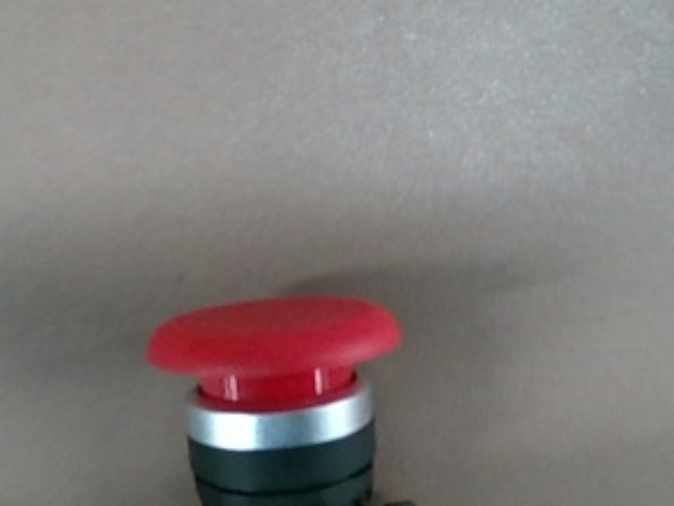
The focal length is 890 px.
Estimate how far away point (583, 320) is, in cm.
16.6
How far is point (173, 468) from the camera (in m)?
0.169
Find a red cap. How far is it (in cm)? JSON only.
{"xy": [272, 353], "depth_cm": 13.5}
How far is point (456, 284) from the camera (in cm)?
16.5
